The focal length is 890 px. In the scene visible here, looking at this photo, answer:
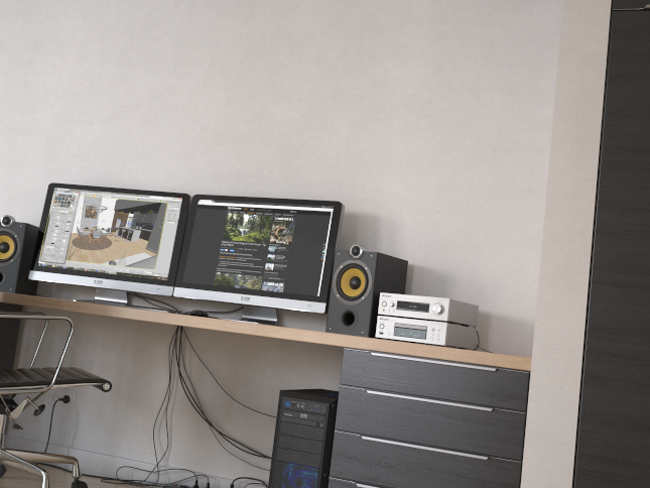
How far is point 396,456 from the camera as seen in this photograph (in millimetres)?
2985

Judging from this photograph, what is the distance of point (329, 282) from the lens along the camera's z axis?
3.56 m

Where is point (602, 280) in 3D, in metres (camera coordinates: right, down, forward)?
(0.86, 0.11, 2.86)

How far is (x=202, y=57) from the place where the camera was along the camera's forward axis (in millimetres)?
4109

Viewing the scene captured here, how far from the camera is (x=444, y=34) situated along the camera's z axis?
12.3ft

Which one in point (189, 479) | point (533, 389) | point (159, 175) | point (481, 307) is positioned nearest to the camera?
point (533, 389)

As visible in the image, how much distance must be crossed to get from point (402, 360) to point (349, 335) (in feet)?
0.67

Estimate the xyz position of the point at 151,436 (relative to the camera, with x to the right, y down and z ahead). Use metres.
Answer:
(-0.76, 0.85, 3.92)

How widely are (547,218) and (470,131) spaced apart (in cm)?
83

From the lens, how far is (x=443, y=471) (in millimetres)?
2931

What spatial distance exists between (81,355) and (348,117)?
164 centimetres

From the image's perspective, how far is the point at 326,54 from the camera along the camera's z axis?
392 centimetres

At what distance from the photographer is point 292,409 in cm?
334

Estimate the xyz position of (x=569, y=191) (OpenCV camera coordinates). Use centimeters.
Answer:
(78, -17, 292)

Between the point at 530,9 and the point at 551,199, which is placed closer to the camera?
the point at 551,199

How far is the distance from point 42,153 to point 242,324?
1714 millimetres

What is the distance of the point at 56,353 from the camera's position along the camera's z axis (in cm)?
414

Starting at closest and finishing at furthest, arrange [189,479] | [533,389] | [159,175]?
[533,389] → [189,479] → [159,175]

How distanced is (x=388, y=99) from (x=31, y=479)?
2.18m

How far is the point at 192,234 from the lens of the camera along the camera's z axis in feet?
12.7

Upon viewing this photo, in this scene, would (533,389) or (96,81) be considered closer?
(533,389)

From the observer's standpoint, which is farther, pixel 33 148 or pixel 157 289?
pixel 33 148

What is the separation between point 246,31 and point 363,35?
1.84 ft
